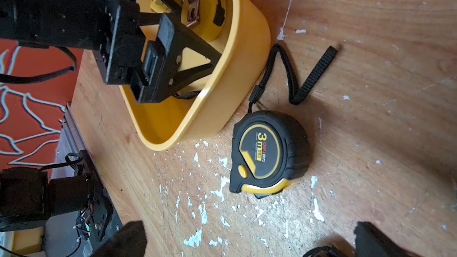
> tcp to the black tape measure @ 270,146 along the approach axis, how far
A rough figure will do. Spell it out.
Sixty-eight millimetres.
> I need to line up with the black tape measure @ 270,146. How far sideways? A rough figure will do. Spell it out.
Right twelve millimetres.
